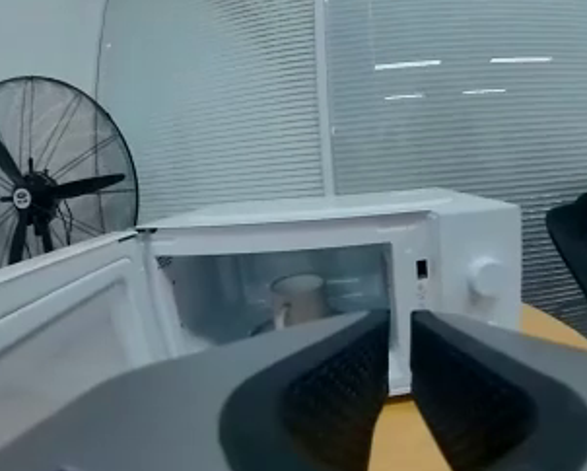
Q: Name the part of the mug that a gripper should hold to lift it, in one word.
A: Handle
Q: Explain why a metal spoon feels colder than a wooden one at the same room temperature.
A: Metal conducts heat away from your hand faster than wood does.
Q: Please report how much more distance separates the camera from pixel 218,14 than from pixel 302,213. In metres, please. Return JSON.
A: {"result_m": 0.585}
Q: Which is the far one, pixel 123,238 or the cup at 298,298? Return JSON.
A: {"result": "cup at 298,298"}
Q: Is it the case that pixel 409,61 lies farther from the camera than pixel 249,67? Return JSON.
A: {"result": false}
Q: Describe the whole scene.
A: A white microwave with its door swung open sits on a yellowish wooden surface, with a light-coloured mug inside it. A black fan stands to the left, and glass panels with blinds fill the background. Dark gripper fingers reach in from the bottom of the view.
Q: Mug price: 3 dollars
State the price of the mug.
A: 3 dollars
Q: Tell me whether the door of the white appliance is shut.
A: No, it's open.
